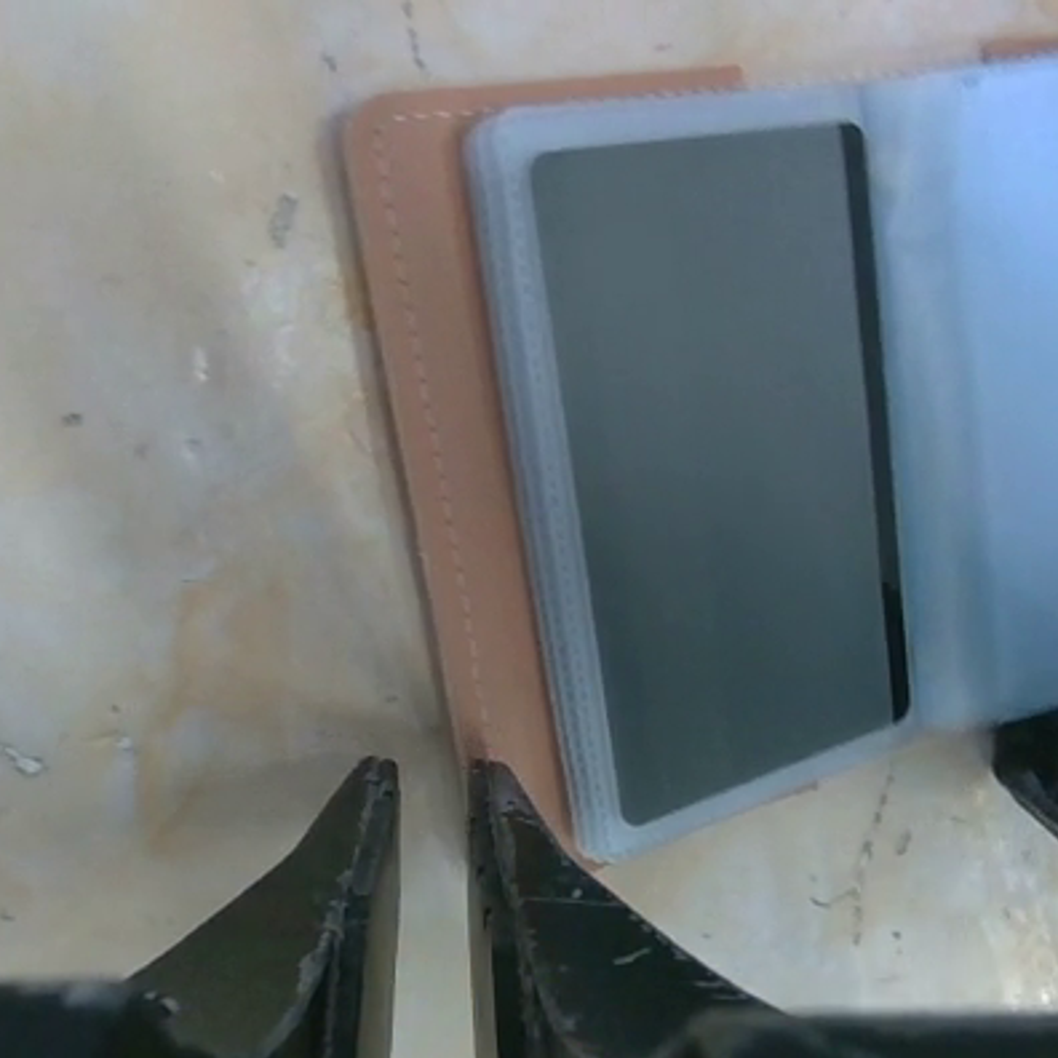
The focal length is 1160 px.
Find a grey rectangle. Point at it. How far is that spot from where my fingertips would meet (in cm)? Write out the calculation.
Where the fingertips would meet: at (430, 792), depth: about 14.9 cm
Grey rectangle: at (706, 255), depth: about 14.9 cm
Ahead = object depth - fingertip depth = 14.9 - 14.9 = 0.0 cm
Right of the fingertips: about 3.6 cm
Down from the fingertips: about -6.9 cm
Total distance = sqrt(ahead^2 + right^2 + down^2) = sqrt(0.0^2 + 3.6^2 + (-6.9)^2) = 7.8 cm
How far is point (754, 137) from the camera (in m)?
0.149
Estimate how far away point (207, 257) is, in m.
0.136
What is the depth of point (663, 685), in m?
0.160
